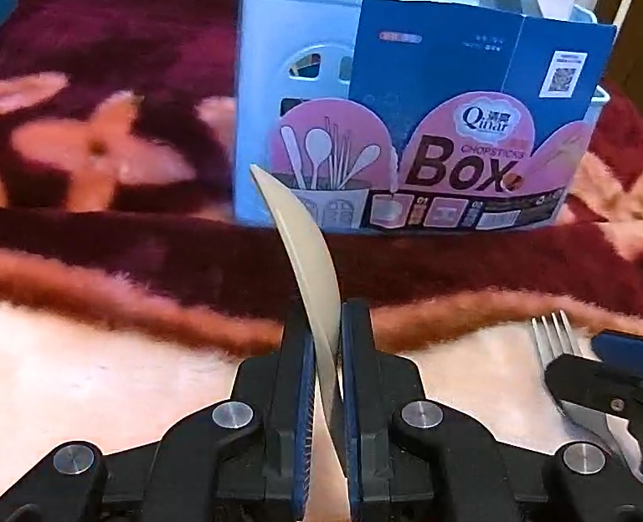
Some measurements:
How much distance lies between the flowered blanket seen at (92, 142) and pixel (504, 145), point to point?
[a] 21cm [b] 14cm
a
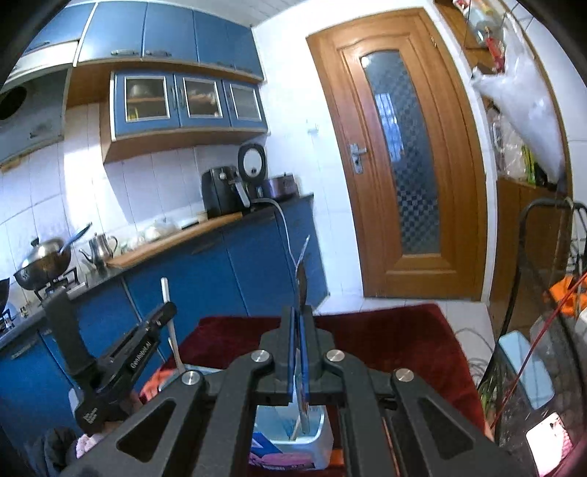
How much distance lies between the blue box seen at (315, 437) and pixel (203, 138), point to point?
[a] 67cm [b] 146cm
b
